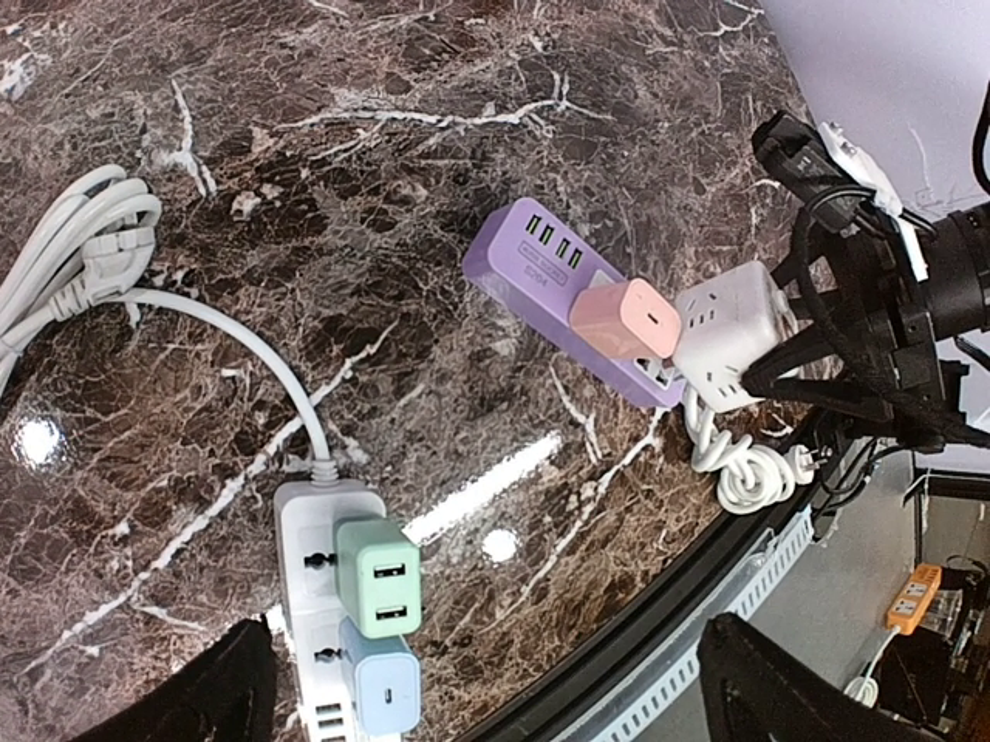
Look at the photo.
Prompt: Measure the sideways offset of the white power strip @ (x=307, y=509) from the jaws. Answer in centimetres. Round it. Tell me briefly.
Response: 8 cm to the left, roughly.

Prompt: How far would the fingers have to move in a straight line to touch the pink charger in centimetres? Round it. Tell me briefly.
Response: Estimated at 18 cm.

Prompt: What advance is still needed to bring the fingertips level with the purple power strip @ (x=528, y=262) in centimetres? Round it. Tell me briefly.
Response: 21 cm along the approach axis.

Prompt: If the gripper were to line up with the purple power strip @ (x=528, y=262), would it shift left or right? Tell me briefly.
Response: Right, I think.

Prompt: In the wrist-mounted camera's frame, is an up or a down shift needed to point at the purple power strip @ (x=528, y=262)? Tell me briefly.
Response: It has to go up to point at the purple power strip @ (x=528, y=262).

Prompt: How much approach distance remains between the fingertips and the white power strip @ (x=307, y=509) in centimetres? Round it. Tell me briefly.
Response: 11 cm along the approach axis.

